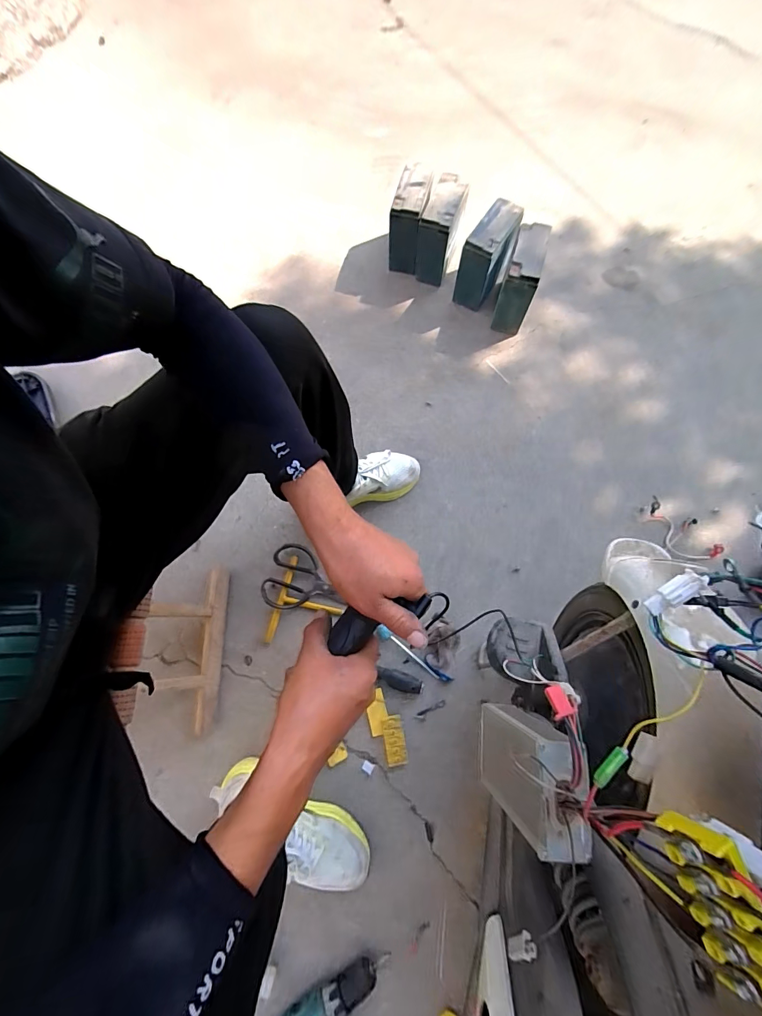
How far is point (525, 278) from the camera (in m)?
0.913
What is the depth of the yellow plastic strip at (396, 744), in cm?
70.7
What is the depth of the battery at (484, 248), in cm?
101.4
